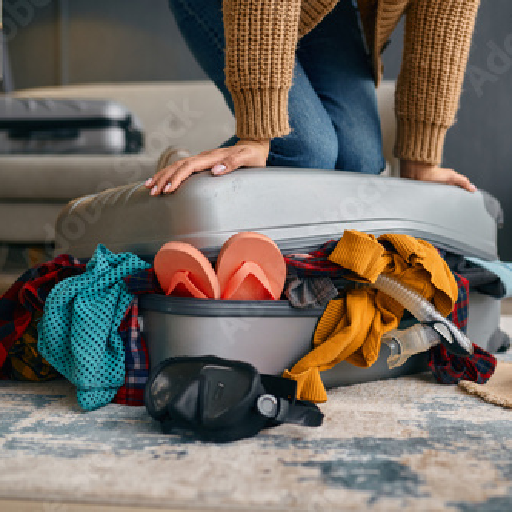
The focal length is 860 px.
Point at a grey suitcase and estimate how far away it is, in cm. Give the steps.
Location: (292, 229)
Opposite edges: (59, 251), (495, 245)
Size in the image = √((495 - 59)² + (251 - 245)²) = 436 px
Actual size ≈ 68.8 cm
Distance from the camera = focal length · actual size / size in the image = 860 · 68.8 / 436 = 135.7 cm
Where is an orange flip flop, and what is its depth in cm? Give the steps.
Location: (251, 268)
Opposite edges: (223, 245), (280, 292)
Size in the image = √((280 - 223)² + (292 - 245)²) = 74 px
Actual size ≈ 10.9 cm
Distance from the camera = focal length · actual size / size in the image = 860 · 10.9 / 74 = 126.7 cm
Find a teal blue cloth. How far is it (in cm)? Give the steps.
Location: (89, 326)
Opposite edges: (82, 408), (102, 246)
Size in the image = √((102 - 82)² + (408 - 246)²) = 163 px
Actual size ≈ 24.1 cm
Distance from the camera = focal length · actual size / size in the image = 860 · 24.1 / 163 = 127.2 cm
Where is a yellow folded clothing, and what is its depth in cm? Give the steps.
Location: (369, 305)
Opposite edges: (297, 392), (425, 242)
Size in the image = √((425 - 297)² + (392 - 242)²) = 197 px
Actual size ≈ 30.1 cm
Distance from the camera = focal length · actual size / size in the image = 860 · 30.1 / 197 = 131.4 cm
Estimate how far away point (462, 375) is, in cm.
139.6
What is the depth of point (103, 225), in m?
1.446
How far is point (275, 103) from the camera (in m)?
1.391
